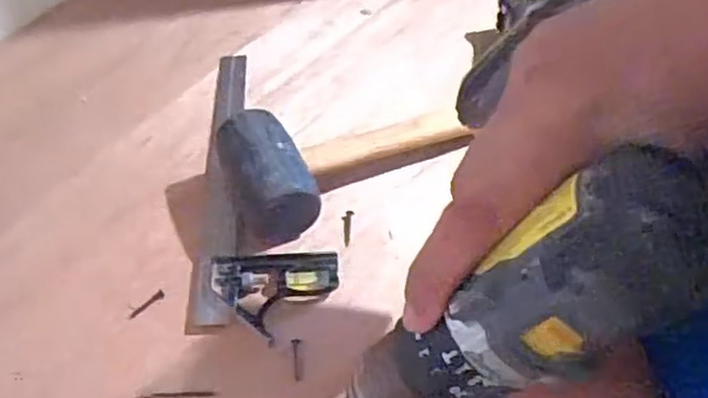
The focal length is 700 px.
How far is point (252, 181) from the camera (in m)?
0.566
